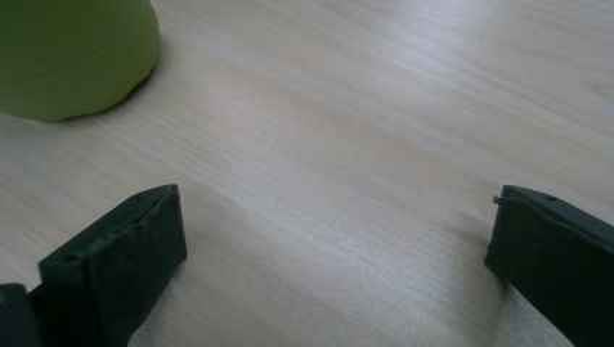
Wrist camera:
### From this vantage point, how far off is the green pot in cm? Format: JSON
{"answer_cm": 9.2}

